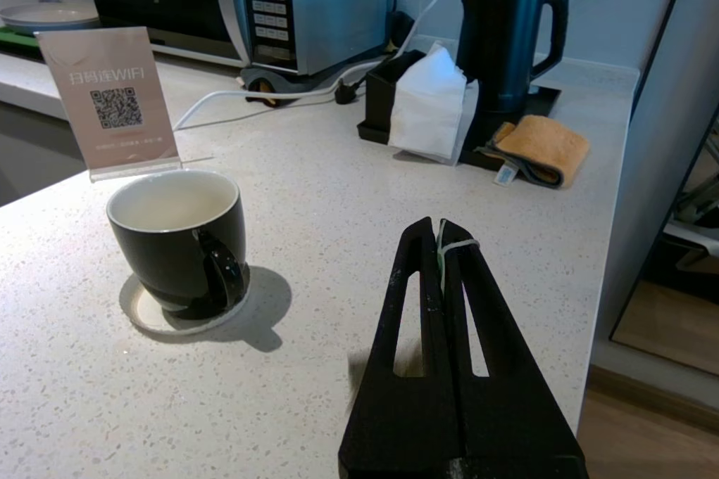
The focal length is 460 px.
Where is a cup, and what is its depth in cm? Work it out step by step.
Location: (174, 212)
Opposite edges: (168, 172), (191, 319)
Span in the image = sqrt((191 - 168)^2 + (319 - 172)^2) = 149 px
True span: about 11.7 cm
Distance from the camera = focal length * true span / span in the image = 460 * 11.7 / 149 = 36.1 cm
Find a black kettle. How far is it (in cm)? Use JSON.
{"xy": [500, 25], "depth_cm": 67.7}
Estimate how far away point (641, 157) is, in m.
0.96
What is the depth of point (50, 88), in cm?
76.1
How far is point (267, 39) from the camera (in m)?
0.75
